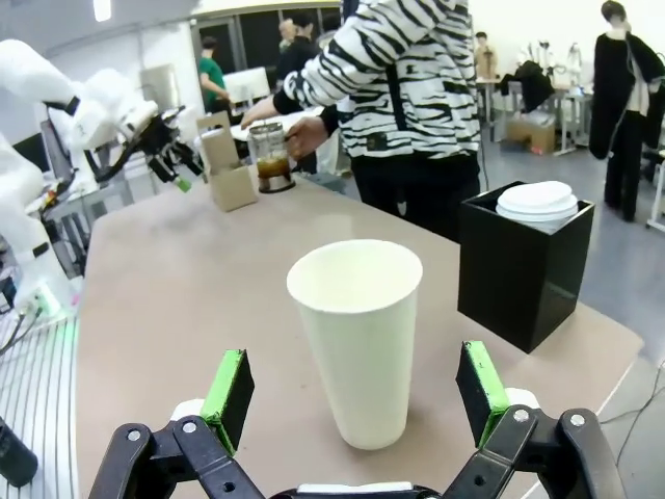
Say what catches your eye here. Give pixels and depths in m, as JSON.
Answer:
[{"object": "black box", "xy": [520, 265], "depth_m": 0.333}, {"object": "cup", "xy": [358, 333], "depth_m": 0.216}]

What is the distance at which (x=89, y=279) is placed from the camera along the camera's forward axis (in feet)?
2.178

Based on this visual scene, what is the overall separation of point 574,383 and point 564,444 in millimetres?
306

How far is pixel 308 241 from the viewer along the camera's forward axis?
2.197 feet

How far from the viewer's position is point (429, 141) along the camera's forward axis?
2.404 ft

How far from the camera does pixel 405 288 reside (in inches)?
9.63

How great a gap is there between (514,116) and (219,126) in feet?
14.517

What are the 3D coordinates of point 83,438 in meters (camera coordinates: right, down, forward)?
(-0.275, 0.199, 0.319)

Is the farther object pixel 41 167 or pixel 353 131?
pixel 41 167

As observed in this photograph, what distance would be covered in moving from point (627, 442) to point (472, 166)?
1.200 m

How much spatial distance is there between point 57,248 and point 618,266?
3.543m

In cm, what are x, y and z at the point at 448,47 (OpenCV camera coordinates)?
(22.9, -41.6, 64.5)

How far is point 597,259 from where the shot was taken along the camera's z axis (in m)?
1.980

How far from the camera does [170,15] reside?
16.563ft

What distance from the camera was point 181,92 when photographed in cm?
584.9

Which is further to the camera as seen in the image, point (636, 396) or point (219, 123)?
point (636, 396)

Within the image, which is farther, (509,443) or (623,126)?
(623,126)

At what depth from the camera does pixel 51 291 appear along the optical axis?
79.5 centimetres
